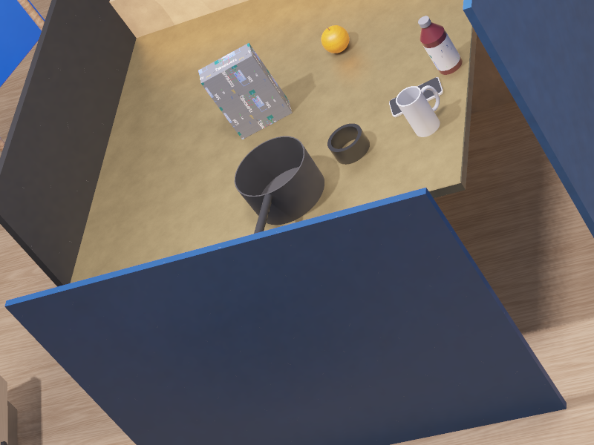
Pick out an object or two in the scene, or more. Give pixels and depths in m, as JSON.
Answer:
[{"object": "bottle", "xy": [439, 47], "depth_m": 4.304}]

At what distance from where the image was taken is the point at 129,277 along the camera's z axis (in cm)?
415.9

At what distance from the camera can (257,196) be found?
4.226m

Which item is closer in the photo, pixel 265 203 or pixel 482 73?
pixel 265 203

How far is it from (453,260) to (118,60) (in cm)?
153.2

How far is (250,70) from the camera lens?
14.661 feet

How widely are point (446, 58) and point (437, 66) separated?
39 millimetres

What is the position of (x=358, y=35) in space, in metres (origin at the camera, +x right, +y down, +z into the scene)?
(0.167, -0.511, 4.667)

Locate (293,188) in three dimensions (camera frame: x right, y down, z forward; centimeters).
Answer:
(-0.8, -8.5, 422.2)

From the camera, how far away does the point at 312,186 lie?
4.263 meters

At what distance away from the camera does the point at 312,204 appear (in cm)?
427.6

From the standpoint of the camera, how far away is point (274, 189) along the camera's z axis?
439.5 cm

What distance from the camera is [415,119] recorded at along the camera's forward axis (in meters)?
4.207

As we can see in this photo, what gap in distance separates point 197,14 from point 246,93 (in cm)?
68.0

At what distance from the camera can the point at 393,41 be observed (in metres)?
4.571

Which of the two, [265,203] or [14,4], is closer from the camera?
[265,203]

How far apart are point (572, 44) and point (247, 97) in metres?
0.858

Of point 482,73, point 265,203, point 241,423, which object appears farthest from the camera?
point 482,73
